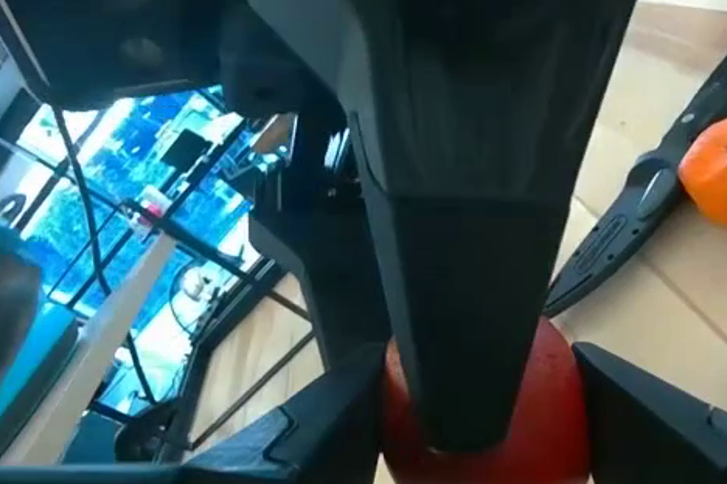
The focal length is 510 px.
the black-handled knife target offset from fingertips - 8.5 cm right, 1.4 cm up and 12.9 cm forward
